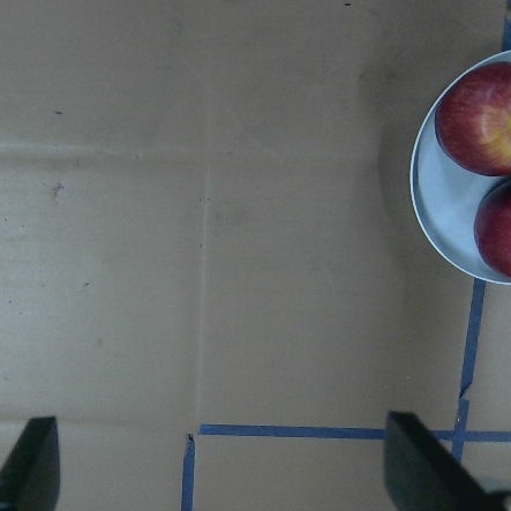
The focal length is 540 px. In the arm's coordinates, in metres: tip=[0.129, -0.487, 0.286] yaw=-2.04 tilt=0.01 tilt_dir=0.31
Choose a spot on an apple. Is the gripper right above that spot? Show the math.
Apple: pixel (490, 115)
Where the gripper would land: (196, 267)
Error right in the picture ≈ 0.196 m
Error up in the picture ≈ 0.111 m
Picture right, in the arm's axes = (cos(yaw), sin(yaw)) = (cos(-2.04), sin(-2.04)) = (-0.452, -0.892)
Picture up, in the arm's axes = (-sin(yaw), cos(yaw)) = (0.892, -0.452)
Move = error right × picture right + error up × picture up = 0.196 × (-0.452, -0.892) + 0.111 × (0.892, -0.452) = (0.010, -0.225) m
Goal = tip + move = (0.129, -0.487) + (0.010, -0.225) = (0.139, -0.712) m
Distance to move = √(0.010² + (-0.225)²) = 0.225 m
Lined up (within 0.02 m)? 0.225 ≥ 0.02, so no
